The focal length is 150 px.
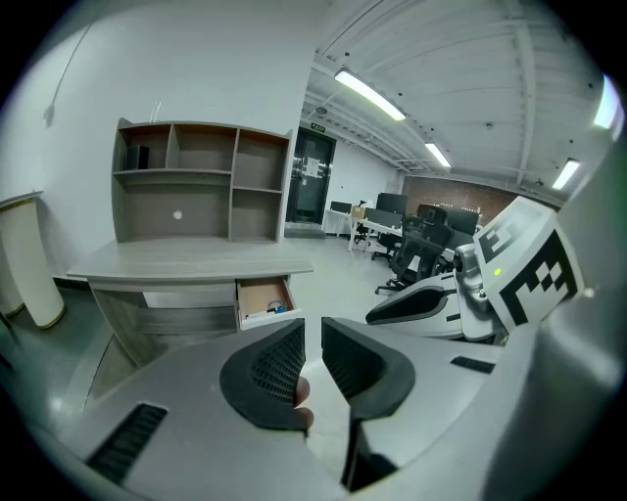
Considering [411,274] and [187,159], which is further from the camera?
[411,274]

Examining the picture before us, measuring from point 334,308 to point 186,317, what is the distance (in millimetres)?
1203

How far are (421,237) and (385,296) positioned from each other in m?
0.86

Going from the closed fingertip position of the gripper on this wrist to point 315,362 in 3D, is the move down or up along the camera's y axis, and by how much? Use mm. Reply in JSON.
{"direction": "down", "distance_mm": 709}

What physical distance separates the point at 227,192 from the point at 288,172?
360 mm

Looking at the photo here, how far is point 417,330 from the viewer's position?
0.10m

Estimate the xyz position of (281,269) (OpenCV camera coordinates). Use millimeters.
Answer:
(-111, 78, 524)

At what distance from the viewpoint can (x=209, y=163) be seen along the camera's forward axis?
1.966 ft

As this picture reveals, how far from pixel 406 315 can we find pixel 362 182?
186.99 inches

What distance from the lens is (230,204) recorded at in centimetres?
62.0

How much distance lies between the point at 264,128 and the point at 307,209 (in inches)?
126.24

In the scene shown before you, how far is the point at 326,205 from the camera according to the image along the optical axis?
13.018 feet

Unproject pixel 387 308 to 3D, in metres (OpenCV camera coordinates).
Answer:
(0.090, 0.073, 0.159)

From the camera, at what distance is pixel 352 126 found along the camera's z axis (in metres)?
2.88

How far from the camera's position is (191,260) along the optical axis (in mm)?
449

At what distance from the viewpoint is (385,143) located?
10.678 feet

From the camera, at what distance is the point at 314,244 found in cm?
325.7

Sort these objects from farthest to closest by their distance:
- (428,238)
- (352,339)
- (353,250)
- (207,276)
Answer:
(353,250) > (428,238) > (207,276) > (352,339)

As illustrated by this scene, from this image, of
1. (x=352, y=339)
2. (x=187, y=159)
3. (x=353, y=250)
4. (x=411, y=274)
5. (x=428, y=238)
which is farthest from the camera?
(x=353, y=250)

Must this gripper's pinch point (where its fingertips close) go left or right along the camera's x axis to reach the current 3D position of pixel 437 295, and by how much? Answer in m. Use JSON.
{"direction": "right", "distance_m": 0.121}

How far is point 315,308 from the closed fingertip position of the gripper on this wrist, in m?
1.35

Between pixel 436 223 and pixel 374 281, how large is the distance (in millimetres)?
1198

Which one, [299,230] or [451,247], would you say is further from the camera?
[299,230]

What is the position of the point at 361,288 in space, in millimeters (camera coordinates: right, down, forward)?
(642, 521, 1832)

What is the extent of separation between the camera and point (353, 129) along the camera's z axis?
301.7 centimetres

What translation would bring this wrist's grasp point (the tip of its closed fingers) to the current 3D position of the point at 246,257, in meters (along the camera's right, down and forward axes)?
(-0.270, -0.015, 0.449)
